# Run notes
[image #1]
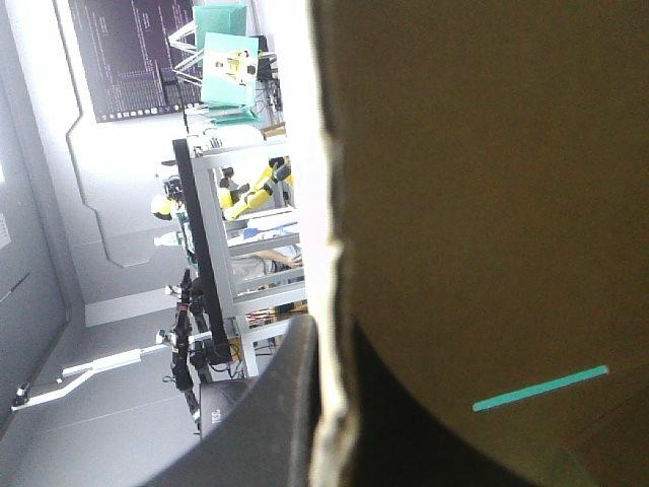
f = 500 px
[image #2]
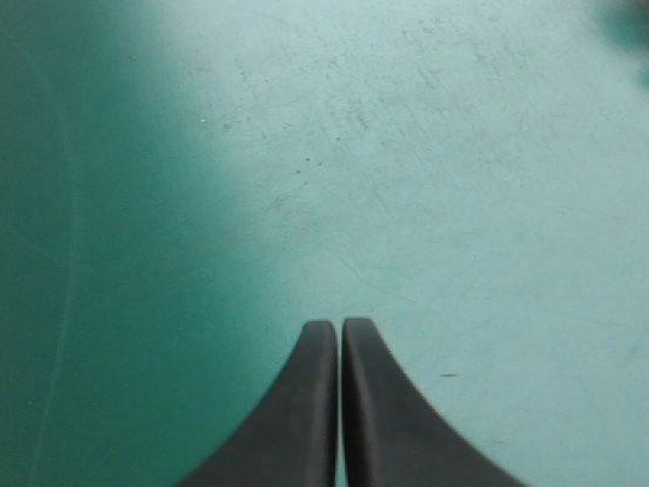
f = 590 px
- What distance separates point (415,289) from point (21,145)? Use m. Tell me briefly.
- The estimated distance from point (21,145) to point (415,289) is 0.34 m.
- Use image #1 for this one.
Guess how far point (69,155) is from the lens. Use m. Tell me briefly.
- Point (69,155) sits 5.49 m from the camera.
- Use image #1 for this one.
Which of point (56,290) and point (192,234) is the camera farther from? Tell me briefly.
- When point (56,290) and point (192,234) are compared by camera distance, the farther is point (56,290).
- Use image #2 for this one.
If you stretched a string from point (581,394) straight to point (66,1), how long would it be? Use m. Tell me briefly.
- The distance of point (581,394) from point (66,1) is about 0.60 m.
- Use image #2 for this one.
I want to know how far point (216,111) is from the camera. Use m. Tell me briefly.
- Point (216,111) has a depth from the camera of 0.48 m.
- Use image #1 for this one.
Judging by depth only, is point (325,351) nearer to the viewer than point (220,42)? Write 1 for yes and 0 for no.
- 1
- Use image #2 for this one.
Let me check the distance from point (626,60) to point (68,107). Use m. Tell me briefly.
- The Euclidean distance from point (626,60) to point (68,107) measures 0.46 m.
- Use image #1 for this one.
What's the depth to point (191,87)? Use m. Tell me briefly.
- Point (191,87) lies at roughly 3.41 m from the camera.
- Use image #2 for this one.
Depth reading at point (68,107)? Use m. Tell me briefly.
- The range from the camera to point (68,107) is 0.51 m.
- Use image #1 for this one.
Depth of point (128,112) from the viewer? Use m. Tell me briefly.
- The distance from the camera to point (128,112) is 5.56 m.
